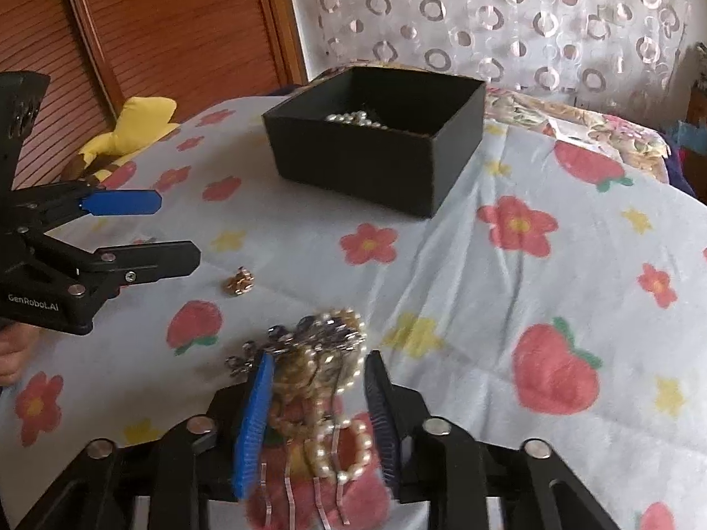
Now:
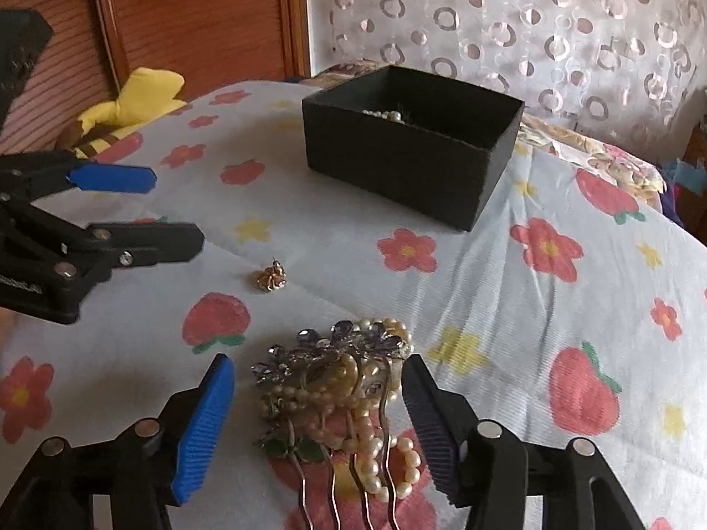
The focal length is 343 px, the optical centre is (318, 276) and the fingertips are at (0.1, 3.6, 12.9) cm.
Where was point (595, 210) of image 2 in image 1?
[575, 181]
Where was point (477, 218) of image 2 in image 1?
[439, 204]
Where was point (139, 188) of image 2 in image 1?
[147, 209]
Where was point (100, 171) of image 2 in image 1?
[108, 197]
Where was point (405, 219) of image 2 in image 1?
[369, 214]
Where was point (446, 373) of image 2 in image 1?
[400, 358]
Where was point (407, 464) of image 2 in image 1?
[357, 447]
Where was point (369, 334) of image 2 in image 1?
[326, 326]
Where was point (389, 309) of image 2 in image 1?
[347, 301]
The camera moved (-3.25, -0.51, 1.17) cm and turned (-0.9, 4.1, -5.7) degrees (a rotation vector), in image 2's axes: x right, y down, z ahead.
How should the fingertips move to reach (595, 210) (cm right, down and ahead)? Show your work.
Match in image 1: (575, 181)
Lens distortion: too large to triangulate
Estimated depth: about 20.5 cm
Right of the camera: about 22.5 cm
Down from the camera: about -5.3 cm
From the fingertips = (right, down, depth) - fingertips = (22.5, -5.3, 20.5) - (0.1, 3.6, 12.9) = (22.4, -8.9, 7.6) cm
Would closing now pinch that exact spot? no
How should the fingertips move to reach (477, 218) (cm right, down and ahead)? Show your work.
Match in image 1: (439, 204)
Lens distortion: too large to triangulate
Estimated depth: about 19.0 cm
Right of the camera: about 9.7 cm
Down from the camera: about -3.5 cm
From the fingertips = (right, down, depth) - fingertips = (9.7, -3.5, 19.0) - (0.1, 3.6, 12.9) = (9.6, -7.1, 6.1) cm
Would closing now pinch that exact spot? no
